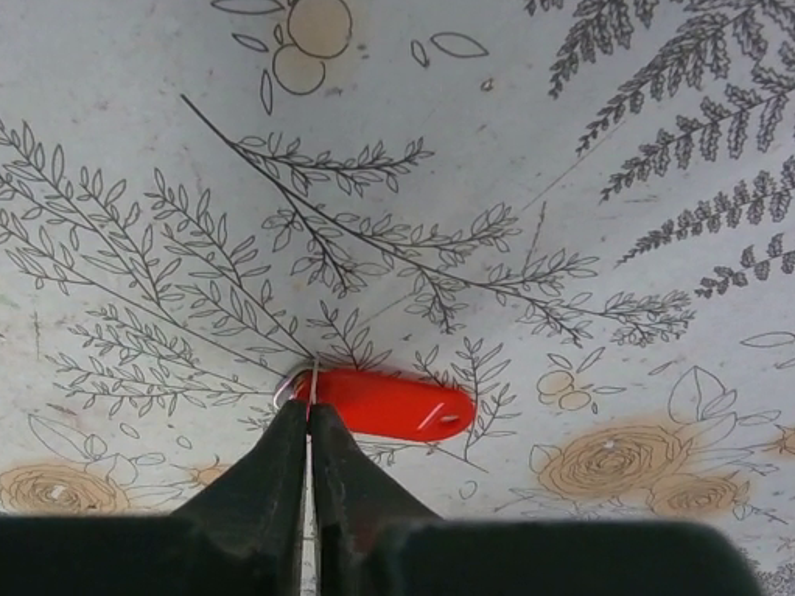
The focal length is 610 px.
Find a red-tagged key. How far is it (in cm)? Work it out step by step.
Location: (377, 405)
Edge pixels: (316, 395), (473, 420)
Size in the image = √((473 - 316)² + (420 - 395)²) = 159 px
Actual size ≈ 4.3 cm
Depth = focal length · actual size / size in the image = 610 · 4.3 / 159 = 16.5 cm
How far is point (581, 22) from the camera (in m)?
0.092
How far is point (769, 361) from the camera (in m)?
0.149
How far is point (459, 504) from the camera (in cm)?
19.9
